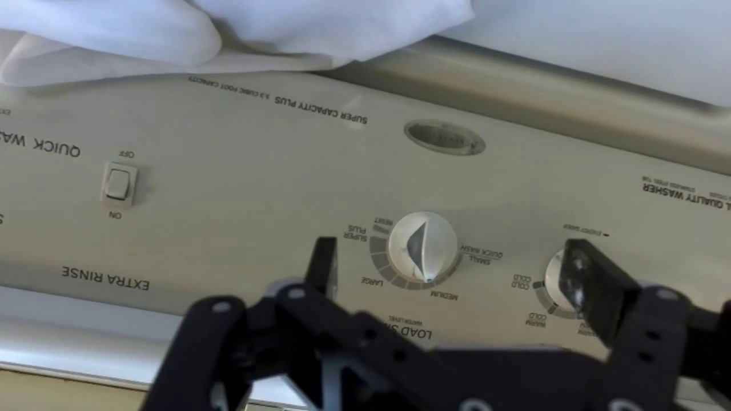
The machine at [455, 156], as compared with the small switch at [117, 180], is found further to the right in the image.
The side of the image the large dial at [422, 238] must move toward to reach the small switch is the left.
For the large dial versus the machine at [455, 156] in the camera frame, the vertical direction is down.
